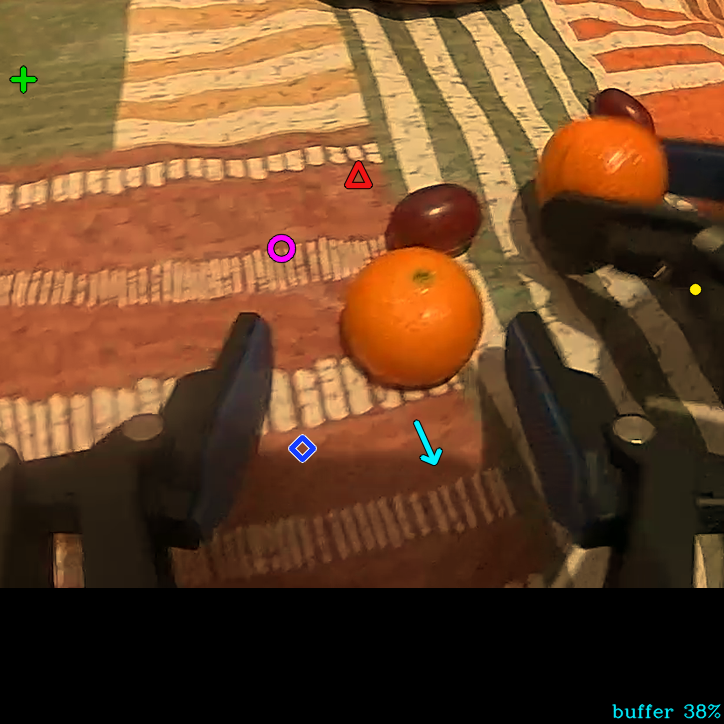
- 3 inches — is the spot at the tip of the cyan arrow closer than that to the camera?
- nope
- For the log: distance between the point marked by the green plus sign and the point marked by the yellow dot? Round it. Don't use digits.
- nine inches
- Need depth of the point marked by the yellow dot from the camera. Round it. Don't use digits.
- four inches
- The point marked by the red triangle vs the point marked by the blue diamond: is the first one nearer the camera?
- nope
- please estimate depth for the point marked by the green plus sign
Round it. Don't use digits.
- six inches
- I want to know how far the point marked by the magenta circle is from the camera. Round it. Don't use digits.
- six inches
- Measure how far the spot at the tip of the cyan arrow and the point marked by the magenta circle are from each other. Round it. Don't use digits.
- three inches
